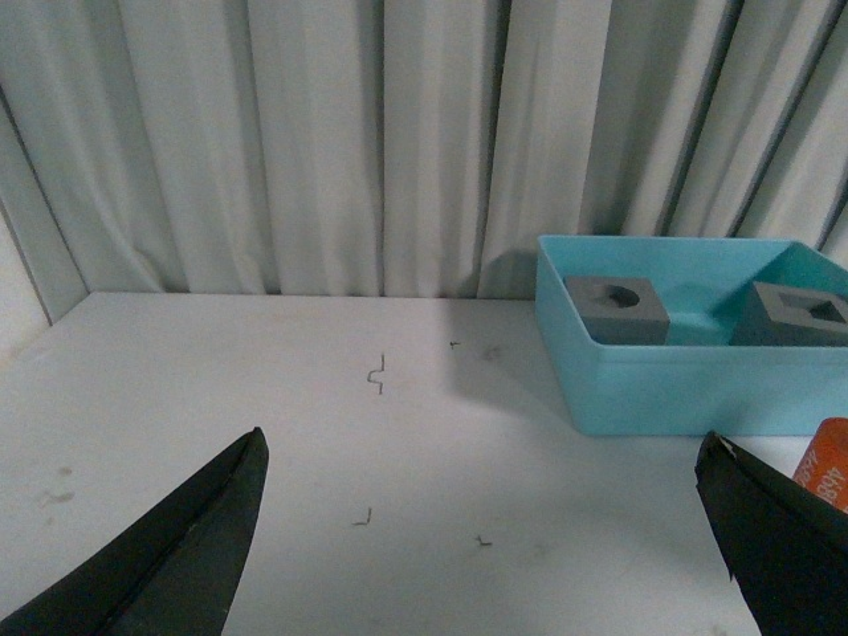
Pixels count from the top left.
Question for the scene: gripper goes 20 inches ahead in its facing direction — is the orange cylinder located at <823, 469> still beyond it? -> No.
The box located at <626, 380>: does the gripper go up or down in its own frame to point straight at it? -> down
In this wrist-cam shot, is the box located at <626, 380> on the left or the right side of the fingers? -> right
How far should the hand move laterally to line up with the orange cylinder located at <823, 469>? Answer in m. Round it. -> 0.27 to the right
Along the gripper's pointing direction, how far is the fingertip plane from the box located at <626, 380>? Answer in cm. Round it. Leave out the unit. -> 28
